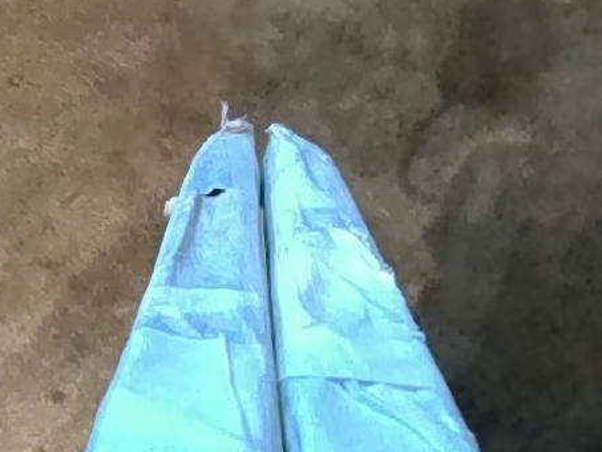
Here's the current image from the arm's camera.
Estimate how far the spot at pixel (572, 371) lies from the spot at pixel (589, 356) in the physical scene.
About 15 mm apart.
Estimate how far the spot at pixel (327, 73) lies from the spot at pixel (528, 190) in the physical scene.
About 153 mm apart.
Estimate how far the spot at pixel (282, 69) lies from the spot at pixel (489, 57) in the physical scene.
About 135 mm apart.
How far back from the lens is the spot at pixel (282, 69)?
Depth: 565 mm.
